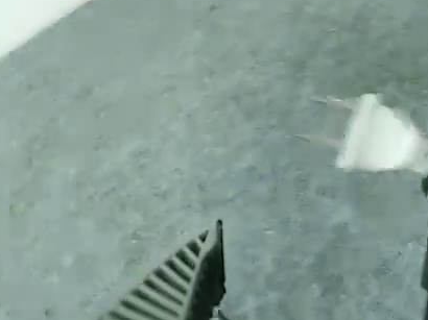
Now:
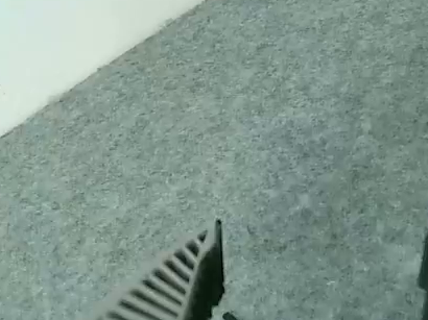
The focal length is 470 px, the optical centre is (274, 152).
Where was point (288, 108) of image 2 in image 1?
[238, 70]
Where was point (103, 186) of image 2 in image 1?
[58, 142]
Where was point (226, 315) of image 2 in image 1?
hidden
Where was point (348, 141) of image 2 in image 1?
[291, 102]
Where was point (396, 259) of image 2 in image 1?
[329, 209]
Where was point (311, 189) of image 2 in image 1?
[256, 147]
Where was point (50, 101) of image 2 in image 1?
[0, 56]
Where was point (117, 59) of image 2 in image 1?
[67, 15]
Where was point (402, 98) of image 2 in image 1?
[342, 63]
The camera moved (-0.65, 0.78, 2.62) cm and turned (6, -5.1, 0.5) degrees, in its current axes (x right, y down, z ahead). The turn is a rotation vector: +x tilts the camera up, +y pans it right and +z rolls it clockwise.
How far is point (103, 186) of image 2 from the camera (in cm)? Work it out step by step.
Match in image 1: (58, 142)
Lens distortion: small
Corrected for the turn = (58, 142) rotated by (-6, 5.1, -0.5) degrees = (106, 192)
Shift in y = 192 − 186 = 6 px, too small to triangulate
Depth by eye ≈ 34.5 cm
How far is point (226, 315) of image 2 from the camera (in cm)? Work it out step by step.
Match in image 1: hidden, so can't triangulate
Depth by eye ≈ 27.4 cm
